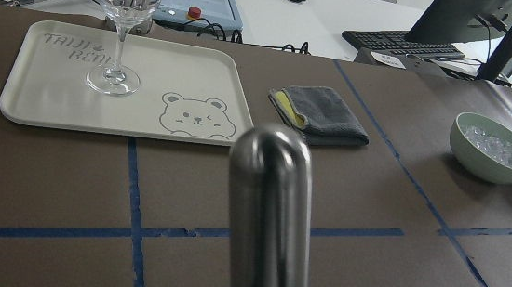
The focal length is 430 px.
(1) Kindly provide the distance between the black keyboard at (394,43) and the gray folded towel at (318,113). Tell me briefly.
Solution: About 738 mm.
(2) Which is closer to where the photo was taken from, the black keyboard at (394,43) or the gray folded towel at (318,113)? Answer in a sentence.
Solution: The gray folded towel is closer to the camera.
